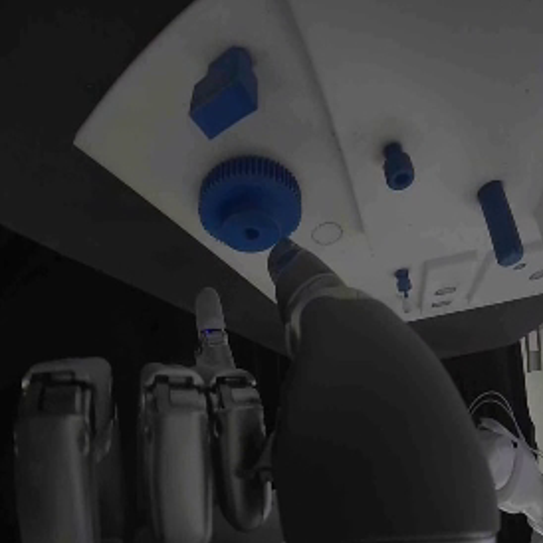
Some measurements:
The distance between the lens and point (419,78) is 0.086 m.
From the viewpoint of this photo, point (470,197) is 0.134 m away.
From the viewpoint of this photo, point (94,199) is 0.149 m away.
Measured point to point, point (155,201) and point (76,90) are 0.070 m apart.
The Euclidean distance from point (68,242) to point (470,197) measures 0.277 m.
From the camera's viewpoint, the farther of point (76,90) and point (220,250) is point (220,250).
